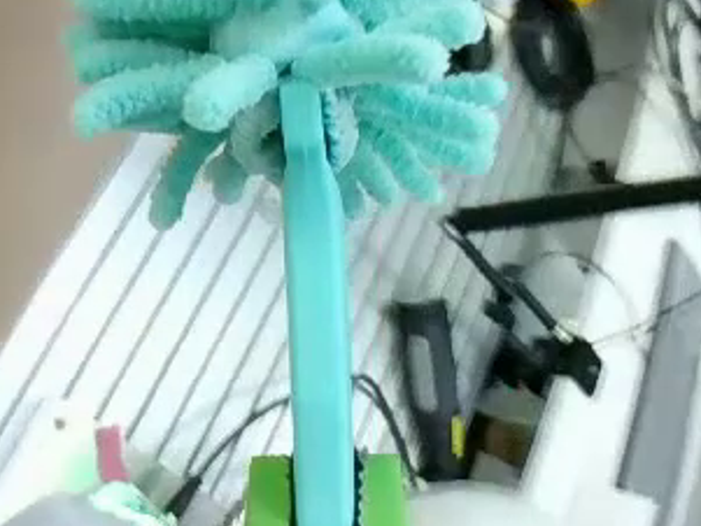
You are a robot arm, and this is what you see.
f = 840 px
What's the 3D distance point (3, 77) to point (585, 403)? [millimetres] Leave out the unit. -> 655
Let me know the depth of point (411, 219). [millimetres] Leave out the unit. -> 835
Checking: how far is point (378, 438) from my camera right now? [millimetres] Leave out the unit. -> 777
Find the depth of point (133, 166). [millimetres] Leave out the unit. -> 624
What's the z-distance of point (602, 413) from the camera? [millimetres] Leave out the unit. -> 865
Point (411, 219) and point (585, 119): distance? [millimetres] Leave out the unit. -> 365
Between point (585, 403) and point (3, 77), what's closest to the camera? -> point (3, 77)
